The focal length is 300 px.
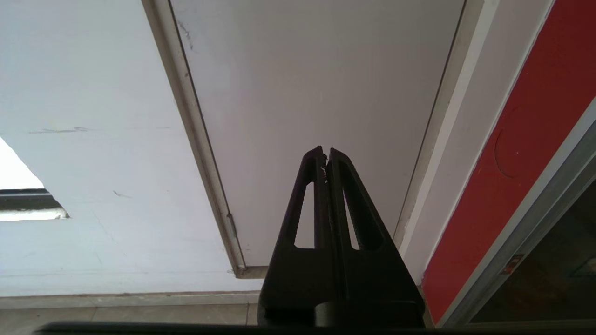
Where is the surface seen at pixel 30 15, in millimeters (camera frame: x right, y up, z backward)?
(-439, 251, -499)

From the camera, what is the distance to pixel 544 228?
59.1 cm

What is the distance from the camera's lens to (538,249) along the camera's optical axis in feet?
2.113

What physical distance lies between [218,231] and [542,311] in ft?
3.204

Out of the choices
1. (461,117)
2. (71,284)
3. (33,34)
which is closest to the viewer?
(33,34)

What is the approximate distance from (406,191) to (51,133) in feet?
2.831

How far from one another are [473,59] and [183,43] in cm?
53.8

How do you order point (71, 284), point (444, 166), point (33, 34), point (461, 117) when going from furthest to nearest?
point (71, 284) > point (444, 166) > point (461, 117) > point (33, 34)

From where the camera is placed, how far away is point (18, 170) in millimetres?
831

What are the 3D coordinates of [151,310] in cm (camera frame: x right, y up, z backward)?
(-57.6, -55.5, -117.9)

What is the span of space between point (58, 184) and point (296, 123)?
0.620m

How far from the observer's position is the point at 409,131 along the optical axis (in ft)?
2.293

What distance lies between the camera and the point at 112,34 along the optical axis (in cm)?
51.9

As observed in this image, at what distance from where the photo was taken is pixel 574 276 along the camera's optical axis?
0.730 metres

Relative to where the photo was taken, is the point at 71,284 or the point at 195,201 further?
the point at 71,284

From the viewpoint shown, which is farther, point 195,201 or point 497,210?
point 195,201

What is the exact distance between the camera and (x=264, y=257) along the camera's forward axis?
104.1cm

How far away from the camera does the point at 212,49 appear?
566 millimetres

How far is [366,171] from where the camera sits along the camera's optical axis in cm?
77.5

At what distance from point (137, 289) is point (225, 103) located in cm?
89.1

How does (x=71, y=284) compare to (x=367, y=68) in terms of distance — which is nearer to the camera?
(x=367, y=68)

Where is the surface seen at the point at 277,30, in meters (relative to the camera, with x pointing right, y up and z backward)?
(-0.037, 0.250, -0.545)

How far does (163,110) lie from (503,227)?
0.740 metres
